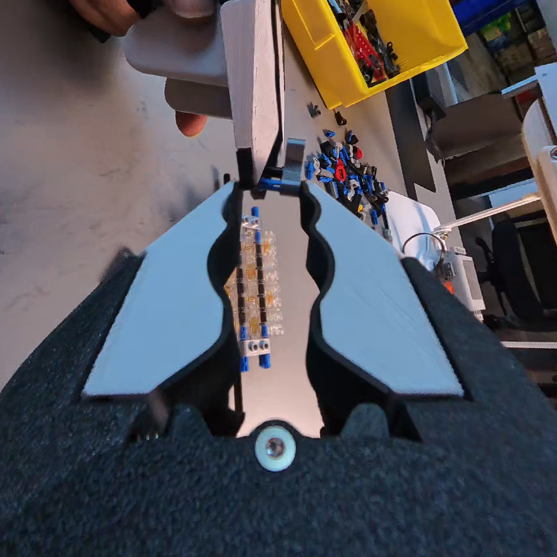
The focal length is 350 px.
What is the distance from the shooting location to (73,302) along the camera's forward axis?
161 millimetres

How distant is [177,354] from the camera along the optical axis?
73 millimetres

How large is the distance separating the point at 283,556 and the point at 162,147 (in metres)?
0.206

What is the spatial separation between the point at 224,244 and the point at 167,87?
109mm

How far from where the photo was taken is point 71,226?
16.3 cm

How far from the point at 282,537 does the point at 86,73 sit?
0.717 ft

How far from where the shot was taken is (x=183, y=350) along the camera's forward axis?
73 millimetres

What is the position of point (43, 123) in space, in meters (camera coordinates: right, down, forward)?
(-0.114, -0.076, 0.158)

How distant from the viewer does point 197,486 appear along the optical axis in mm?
53

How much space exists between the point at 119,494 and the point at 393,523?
0.118 feet

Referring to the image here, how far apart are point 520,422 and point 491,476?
0.012 meters

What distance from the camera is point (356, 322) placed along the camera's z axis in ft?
0.260

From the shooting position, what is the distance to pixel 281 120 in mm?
143

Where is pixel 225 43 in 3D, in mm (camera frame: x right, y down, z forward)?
(-19, -82, 111)

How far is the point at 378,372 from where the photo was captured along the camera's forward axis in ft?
0.232

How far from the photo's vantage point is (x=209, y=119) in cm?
23.4

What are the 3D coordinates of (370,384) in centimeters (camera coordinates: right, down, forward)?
(1.7, 1.8, 6.9)
